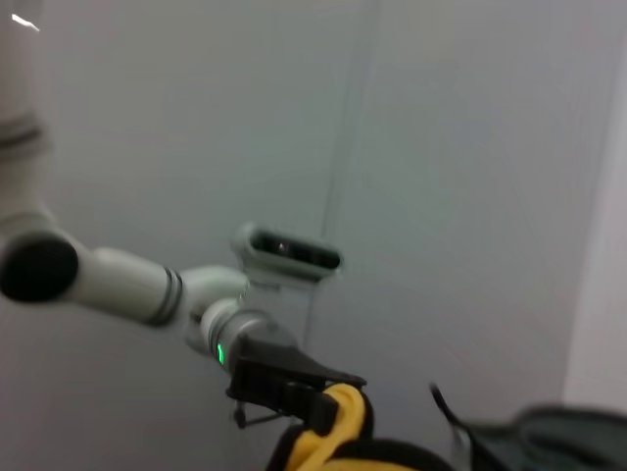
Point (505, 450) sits 59.4 cm from the camera.
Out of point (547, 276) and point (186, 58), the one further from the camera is point (547, 276).
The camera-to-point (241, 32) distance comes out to 74.6 cm.
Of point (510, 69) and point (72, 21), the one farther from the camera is point (510, 69).
